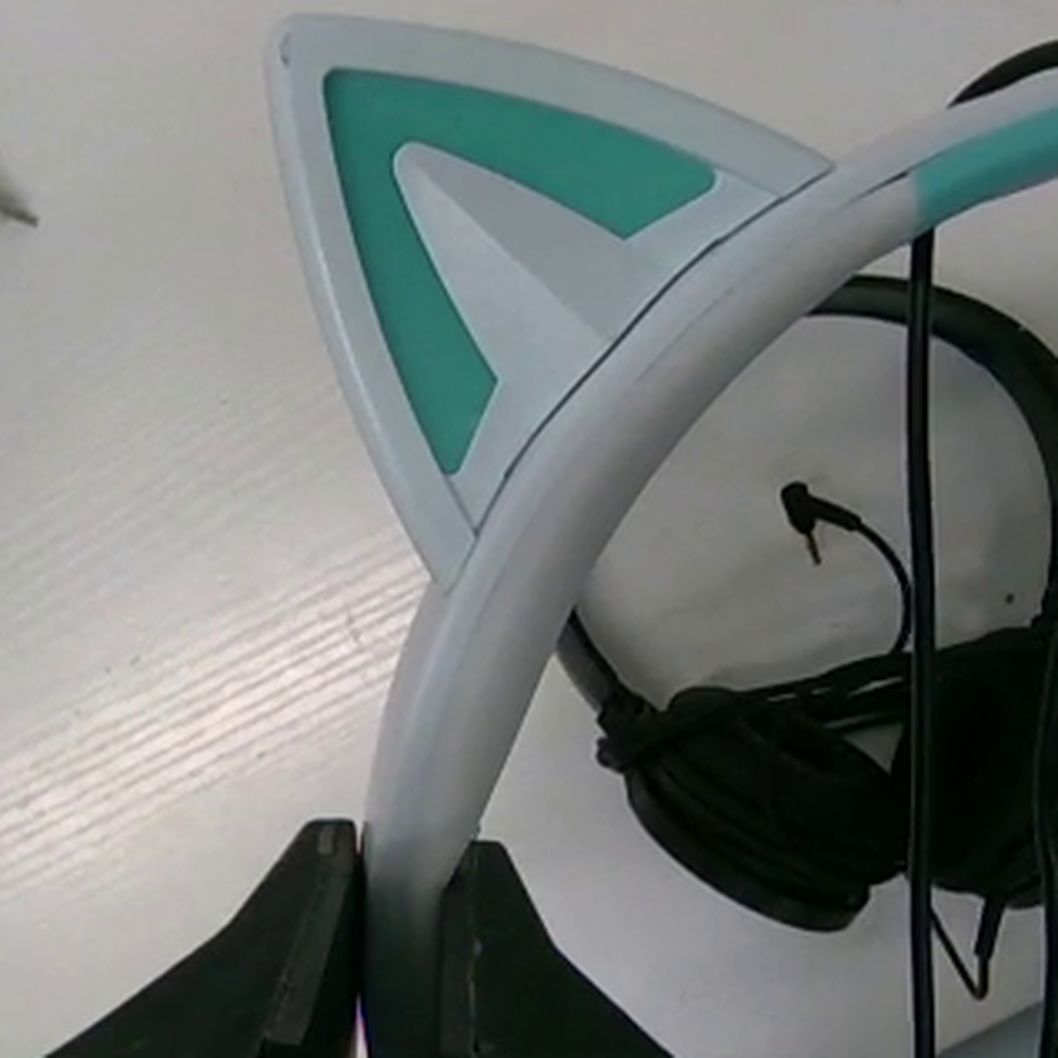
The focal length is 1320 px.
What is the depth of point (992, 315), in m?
0.341
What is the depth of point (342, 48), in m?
0.114
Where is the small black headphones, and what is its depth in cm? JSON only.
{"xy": [745, 782], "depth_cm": 30.7}
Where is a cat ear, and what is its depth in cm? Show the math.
Pixel: (502, 201)
Opposite edges: (275, 40), (609, 348)
Apparent size = sqrt((609 - 275)^2 + (348 - 40)^2) = 454 px
Real size: about 4.0 cm
Distance = focal length * real size / apparent size = 1320 * 4.0 / 454 = 11.6 cm
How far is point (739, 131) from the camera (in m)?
0.118
